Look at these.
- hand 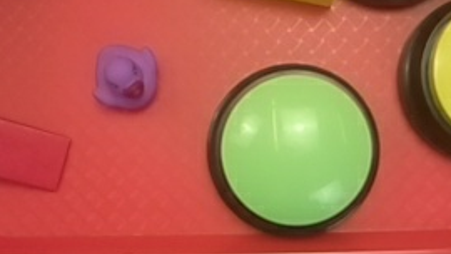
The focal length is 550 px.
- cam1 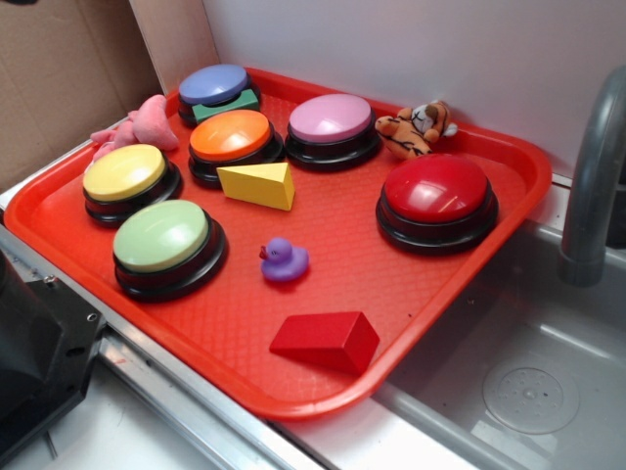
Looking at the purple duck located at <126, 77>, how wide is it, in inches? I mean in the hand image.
~1.2 inches
